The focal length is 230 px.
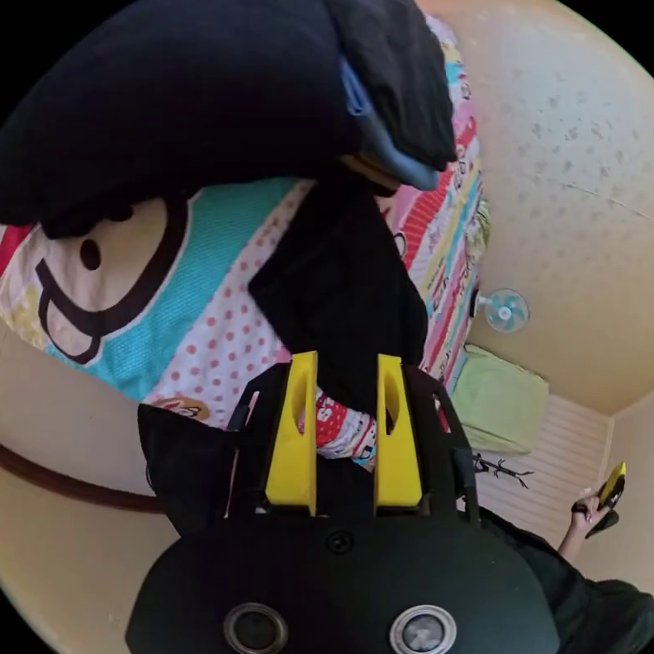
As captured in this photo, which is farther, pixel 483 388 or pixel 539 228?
pixel 483 388

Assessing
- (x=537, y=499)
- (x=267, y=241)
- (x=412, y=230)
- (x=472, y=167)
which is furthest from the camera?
(x=537, y=499)

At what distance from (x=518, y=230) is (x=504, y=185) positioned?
12.06 inches

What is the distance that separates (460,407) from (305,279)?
7.378 feet

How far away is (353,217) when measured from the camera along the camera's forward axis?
253 millimetres

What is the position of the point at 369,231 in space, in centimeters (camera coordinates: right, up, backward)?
(5.1, 12.0, -27.9)

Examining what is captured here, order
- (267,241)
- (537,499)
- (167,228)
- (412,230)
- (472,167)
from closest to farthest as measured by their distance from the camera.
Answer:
1. (167,228)
2. (267,241)
3. (412,230)
4. (472,167)
5. (537,499)

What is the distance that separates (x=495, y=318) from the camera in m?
1.375

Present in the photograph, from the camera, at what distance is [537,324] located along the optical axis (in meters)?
1.428

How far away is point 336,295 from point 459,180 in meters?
0.796

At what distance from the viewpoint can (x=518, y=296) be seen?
1.240 metres

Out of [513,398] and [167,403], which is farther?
[513,398]

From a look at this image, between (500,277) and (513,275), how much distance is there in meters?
0.099

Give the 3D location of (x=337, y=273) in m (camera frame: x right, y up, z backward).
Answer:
(0.011, 0.062, -0.271)

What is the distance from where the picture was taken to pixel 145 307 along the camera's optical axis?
146mm

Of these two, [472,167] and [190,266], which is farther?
[472,167]

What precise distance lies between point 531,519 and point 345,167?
316.4cm

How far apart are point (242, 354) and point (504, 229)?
5.274ft

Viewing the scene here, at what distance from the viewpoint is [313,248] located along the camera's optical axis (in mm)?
236

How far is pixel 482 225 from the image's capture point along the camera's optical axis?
1.008 meters

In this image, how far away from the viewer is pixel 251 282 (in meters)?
0.216

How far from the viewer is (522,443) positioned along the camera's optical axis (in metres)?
1.547

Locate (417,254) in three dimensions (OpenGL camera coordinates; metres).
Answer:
(0.206, 0.173, -0.511)
